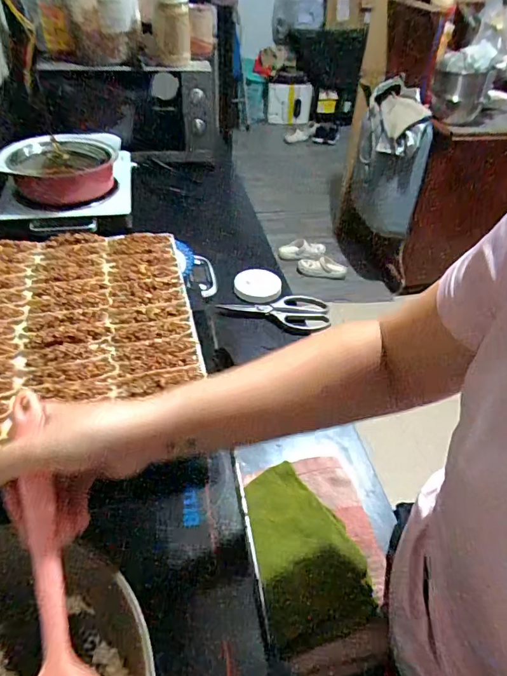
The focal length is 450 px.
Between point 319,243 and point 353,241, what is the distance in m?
0.328

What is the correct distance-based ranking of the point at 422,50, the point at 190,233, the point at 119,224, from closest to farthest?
the point at 119,224 → the point at 190,233 → the point at 422,50

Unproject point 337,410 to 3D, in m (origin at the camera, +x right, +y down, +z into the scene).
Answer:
(0.073, 0.063, 0.392)

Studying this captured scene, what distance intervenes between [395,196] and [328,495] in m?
1.752

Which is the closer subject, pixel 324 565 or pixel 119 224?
pixel 324 565

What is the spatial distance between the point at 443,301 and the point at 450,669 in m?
0.268

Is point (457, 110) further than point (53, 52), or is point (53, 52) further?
point (457, 110)

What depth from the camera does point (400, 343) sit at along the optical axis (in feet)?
1.259

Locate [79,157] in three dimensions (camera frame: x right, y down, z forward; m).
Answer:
(-0.414, -0.428, 1.078)

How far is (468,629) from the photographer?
0.300m

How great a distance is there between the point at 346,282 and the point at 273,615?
208.3 cm

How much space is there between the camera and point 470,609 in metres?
0.293

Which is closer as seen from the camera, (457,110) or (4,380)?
(4,380)

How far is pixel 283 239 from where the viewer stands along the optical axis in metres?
2.462

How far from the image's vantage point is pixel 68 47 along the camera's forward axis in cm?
118.0

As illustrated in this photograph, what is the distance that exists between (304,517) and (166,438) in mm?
271

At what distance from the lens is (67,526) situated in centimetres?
30.7

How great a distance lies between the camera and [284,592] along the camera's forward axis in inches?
18.29

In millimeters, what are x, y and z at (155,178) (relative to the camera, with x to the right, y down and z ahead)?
(-277, -450, 1282)

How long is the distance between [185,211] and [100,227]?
42.0 centimetres

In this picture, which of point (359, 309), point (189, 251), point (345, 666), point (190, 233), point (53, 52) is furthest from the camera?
point (359, 309)

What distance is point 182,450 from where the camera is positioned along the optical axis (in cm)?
34.1

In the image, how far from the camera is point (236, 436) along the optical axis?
0.360 m
